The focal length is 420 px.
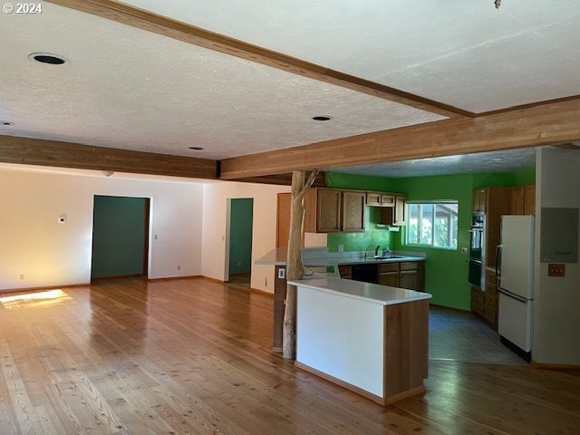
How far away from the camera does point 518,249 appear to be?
5051 mm

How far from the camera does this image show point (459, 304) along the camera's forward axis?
7.21m

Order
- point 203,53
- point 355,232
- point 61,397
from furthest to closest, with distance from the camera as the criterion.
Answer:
point 355,232 → point 61,397 → point 203,53

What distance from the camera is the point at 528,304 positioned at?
4.76 meters

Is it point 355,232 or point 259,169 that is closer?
point 259,169

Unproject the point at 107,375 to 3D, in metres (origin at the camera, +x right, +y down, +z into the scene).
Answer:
(-1.78, 1.54, 4.10)

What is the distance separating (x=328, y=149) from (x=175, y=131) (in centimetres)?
154

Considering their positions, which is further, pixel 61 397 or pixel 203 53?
pixel 61 397

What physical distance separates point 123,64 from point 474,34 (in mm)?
1729

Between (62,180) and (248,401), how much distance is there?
703 cm

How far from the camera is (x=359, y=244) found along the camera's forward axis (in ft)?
25.1

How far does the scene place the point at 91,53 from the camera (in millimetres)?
2096

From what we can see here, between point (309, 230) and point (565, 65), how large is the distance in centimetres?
502

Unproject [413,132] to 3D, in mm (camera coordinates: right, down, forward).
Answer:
(1039, -712, 3537)

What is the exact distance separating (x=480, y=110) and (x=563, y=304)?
9.50 feet

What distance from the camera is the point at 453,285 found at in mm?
7324

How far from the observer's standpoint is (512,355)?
16.3ft

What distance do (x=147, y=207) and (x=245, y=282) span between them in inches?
117

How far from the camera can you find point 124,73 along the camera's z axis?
240 cm

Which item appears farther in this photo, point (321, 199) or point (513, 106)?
point (321, 199)

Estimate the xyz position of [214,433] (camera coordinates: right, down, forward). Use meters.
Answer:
(-0.55, 1.57, 3.06)

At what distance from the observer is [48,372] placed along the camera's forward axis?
4.14 m

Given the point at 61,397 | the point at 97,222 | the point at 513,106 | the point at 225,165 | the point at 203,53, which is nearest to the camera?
the point at 203,53
